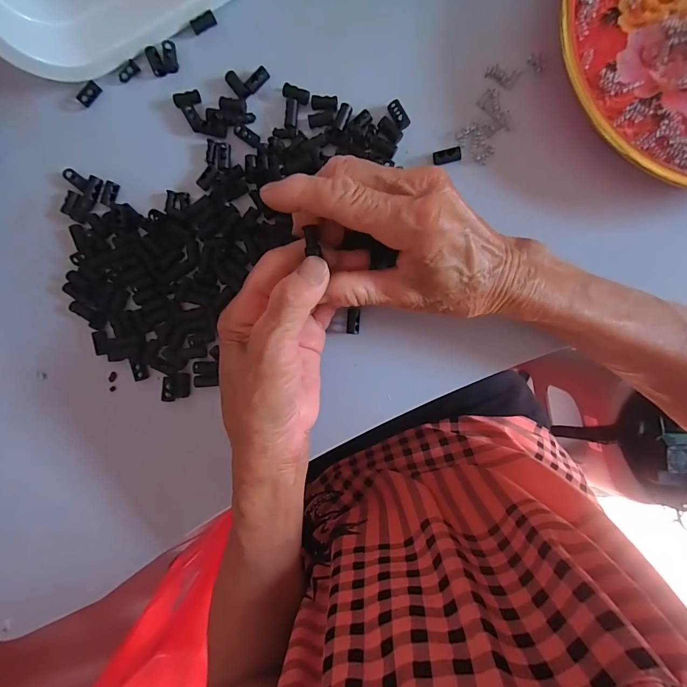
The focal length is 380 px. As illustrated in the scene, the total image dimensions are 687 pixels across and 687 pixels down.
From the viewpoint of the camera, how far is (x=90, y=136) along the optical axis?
11.09 inches

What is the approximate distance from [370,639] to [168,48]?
1.328 ft

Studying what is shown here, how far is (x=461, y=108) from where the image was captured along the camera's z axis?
26.0cm

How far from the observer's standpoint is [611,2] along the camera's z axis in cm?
24.3

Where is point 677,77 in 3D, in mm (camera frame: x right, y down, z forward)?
(215, -171, 243)

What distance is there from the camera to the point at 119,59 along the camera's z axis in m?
0.27

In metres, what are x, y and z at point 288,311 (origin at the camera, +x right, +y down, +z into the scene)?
(-0.028, -0.016, 0.191)

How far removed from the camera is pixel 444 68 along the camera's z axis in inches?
10.25

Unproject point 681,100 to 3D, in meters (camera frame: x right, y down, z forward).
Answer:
(0.218, -0.157, 0.244)

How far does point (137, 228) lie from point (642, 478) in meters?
0.80

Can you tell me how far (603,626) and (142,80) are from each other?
1.406 ft

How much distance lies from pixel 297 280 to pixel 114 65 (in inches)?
9.22

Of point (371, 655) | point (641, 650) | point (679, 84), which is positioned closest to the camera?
point (641, 650)

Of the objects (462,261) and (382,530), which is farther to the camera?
(382,530)

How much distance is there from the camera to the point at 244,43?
26.9cm

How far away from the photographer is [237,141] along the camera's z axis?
0.27 metres

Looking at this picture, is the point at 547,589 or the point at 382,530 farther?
the point at 382,530

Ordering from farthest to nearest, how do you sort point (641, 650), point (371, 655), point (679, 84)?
1. point (679, 84)
2. point (371, 655)
3. point (641, 650)

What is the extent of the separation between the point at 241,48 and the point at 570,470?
1.547ft

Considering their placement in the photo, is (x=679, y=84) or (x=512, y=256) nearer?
(x=512, y=256)

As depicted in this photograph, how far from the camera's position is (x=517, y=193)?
27.3cm

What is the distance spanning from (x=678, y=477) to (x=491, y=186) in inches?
24.51

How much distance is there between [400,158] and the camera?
0.863 feet
